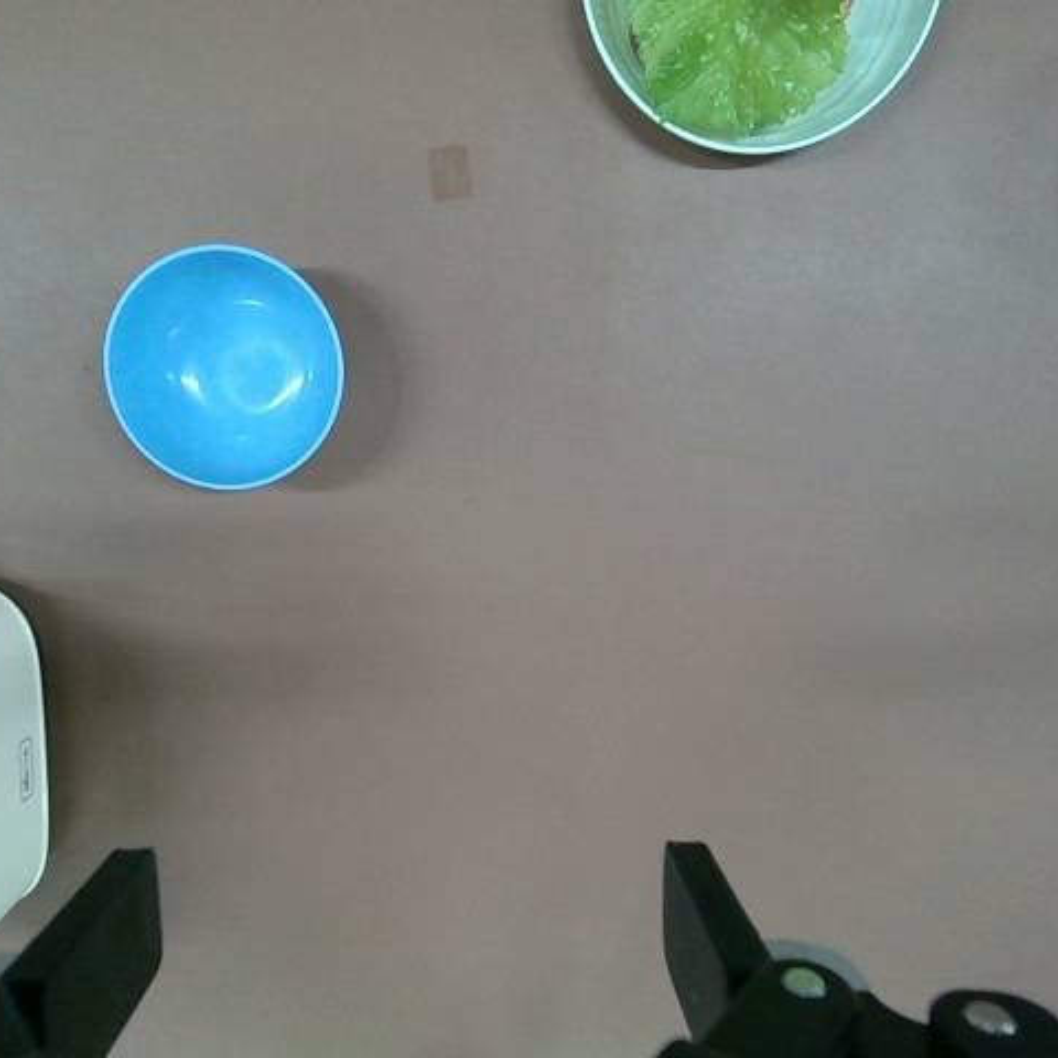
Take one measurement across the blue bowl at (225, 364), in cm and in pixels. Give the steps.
True size ≈ 13.6 cm
Opposite edges: (223, 245), (223, 488)
Size in the image = 488 - 245 = 243 px
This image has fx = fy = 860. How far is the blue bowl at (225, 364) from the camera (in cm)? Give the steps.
Distance = focal length · true size / size in the image = 860 · 13.6 / 243 = 48.1 cm
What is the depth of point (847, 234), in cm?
50.7
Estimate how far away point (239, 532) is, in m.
0.551
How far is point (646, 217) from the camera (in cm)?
50.8
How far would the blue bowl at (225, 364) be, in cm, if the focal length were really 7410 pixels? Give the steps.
Distance = focal length · true size / size in the image = 7410 · 13.6 / 243 = 414.7 cm
